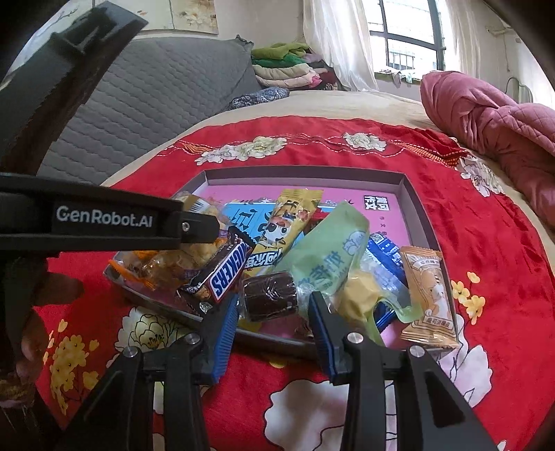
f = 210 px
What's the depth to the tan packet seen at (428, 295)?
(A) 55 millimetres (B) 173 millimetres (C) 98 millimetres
C
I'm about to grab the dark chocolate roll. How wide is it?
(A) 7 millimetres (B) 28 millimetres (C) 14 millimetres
B
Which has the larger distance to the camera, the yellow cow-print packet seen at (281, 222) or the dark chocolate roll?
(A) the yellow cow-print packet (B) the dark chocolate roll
A
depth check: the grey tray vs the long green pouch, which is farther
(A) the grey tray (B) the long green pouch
A
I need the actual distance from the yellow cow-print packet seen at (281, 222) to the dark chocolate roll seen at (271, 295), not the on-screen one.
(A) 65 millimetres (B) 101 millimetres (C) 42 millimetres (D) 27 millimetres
A
